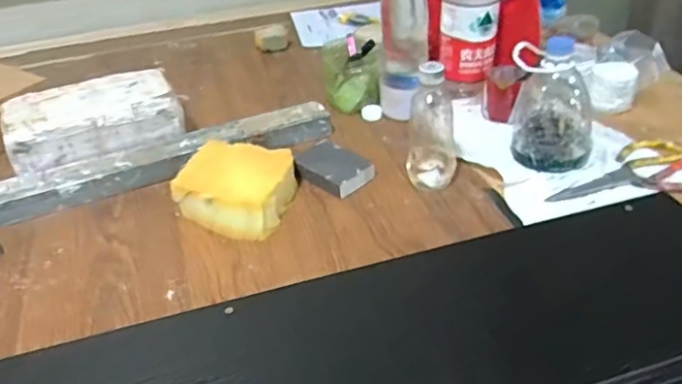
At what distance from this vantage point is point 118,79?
0.87 meters

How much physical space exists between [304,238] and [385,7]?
1.241 ft

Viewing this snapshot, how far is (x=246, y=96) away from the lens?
103.9 cm

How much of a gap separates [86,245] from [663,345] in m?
0.77

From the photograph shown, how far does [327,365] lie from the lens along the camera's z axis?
0.67 meters

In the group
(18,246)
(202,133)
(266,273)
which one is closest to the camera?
(266,273)

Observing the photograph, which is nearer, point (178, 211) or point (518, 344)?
point (178, 211)

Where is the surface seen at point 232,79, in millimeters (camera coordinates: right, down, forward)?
(-209, -216, 1102)

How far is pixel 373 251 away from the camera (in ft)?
2.21

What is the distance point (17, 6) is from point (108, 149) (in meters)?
0.78

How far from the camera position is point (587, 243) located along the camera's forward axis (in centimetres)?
80.8

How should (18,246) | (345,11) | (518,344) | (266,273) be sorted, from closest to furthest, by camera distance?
(266,273), (18,246), (518,344), (345,11)

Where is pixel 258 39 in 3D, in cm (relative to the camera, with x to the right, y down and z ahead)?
(-17.1, -31.5, 118.8)

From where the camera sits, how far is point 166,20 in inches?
55.82

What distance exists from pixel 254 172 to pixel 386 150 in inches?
8.57

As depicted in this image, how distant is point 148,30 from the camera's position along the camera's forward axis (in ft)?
4.63

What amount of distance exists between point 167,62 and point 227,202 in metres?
0.60

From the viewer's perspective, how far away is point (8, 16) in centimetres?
136.0

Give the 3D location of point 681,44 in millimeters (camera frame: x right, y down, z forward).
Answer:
(805, -349, 1358)

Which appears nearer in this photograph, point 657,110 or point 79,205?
point 79,205

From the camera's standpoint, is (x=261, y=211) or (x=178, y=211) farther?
(x=178, y=211)

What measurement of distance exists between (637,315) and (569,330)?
0.407ft

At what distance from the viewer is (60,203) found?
78.4 centimetres
